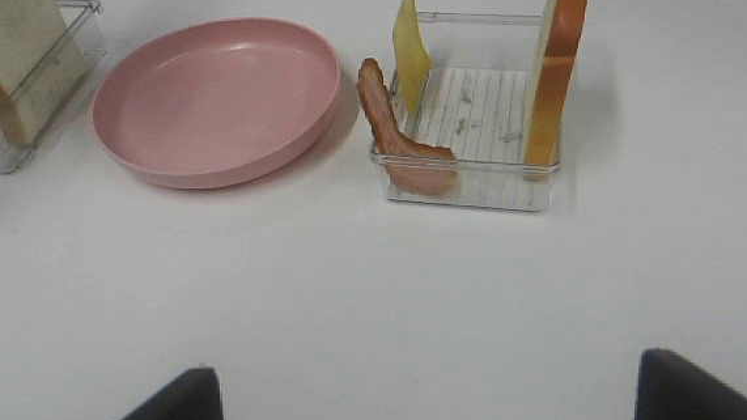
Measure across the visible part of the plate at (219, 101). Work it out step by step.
True size ≈ 19.9 cm
Edges: (96, 134), (339, 73)
Size in pixels = √((339 − 96)² + (134 − 73)²) = 251 px
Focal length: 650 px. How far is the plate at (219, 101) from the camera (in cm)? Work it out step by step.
Distance from the camera = focal length × true size / size in pixels = 650 × 19.9 / 251 = 51.5 cm
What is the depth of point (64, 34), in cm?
58.1
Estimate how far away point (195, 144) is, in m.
0.536
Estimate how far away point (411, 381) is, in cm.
39.2
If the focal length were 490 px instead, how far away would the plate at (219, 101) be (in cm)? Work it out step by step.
Distance from the camera = focal length × true size / size in pixels = 490 × 19.9 / 251 = 38.8 cm
